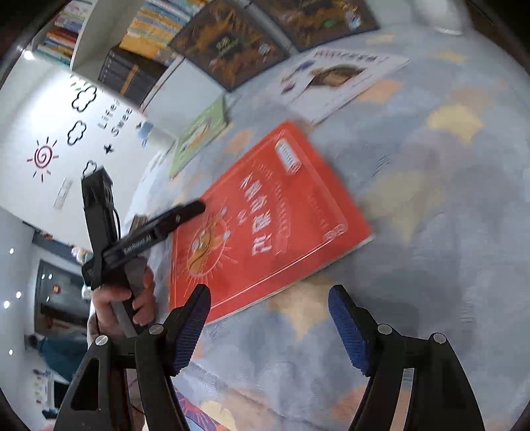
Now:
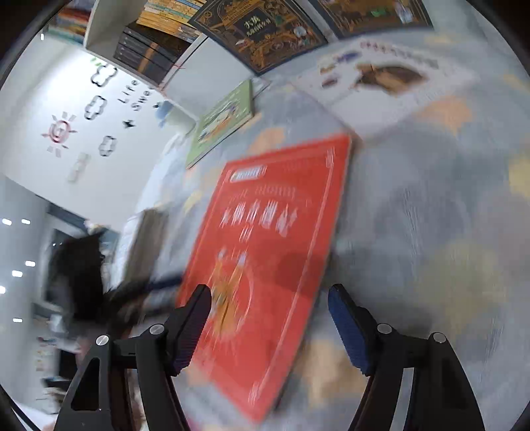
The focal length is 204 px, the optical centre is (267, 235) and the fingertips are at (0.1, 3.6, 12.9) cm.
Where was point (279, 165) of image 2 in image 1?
[248, 158]
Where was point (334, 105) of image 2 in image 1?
[291, 104]
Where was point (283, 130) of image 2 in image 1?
[251, 131]
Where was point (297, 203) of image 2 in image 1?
[263, 183]
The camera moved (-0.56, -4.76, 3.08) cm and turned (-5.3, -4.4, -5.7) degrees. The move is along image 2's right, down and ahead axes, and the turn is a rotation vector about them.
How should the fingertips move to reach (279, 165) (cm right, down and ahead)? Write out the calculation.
In image 1: (248, 158)
Lens distortion: too large to triangulate
Depth by eye: about 19.4 cm
Right of the camera: about 1.2 cm
Down from the camera: about -6.9 cm
Offset = (right, down, depth) - fingertips = (1.2, -6.9, 19.4) - (0.1, 3.6, 12.9) = (1.1, -10.5, 6.5) cm
Between the fingers? no
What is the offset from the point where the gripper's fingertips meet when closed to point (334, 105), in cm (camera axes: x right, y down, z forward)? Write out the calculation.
In image 1: (291, 104)
Lens distortion: significant, but it mostly cancels in the depth
Corrected for the turn = (291, 104) rotated by (5.3, 4.4, 5.7) degrees = (324, 77)
Parallax in y = 77 - 105 = -28 px
Pixels from centre = 77 - 235 = -158 px
Depth = (focal length * move down - pixels from centre * move ahead) / parallax = (204 * (-4.76) - (-158) * 3.08) / (-28) = (-971.04 - (-486.64)) / (-28) = -484.4 / (-28) = 17.3 cm
Right of the camera: about 7.0 cm
Down from the camera: about -13.5 cm
Offset = (right, down, depth) - fingertips = (7.0, -13.5, 17.3) - (0.1, 3.6, 12.9) = (6.9, -17.1, 4.4) cm
Between the fingers? no
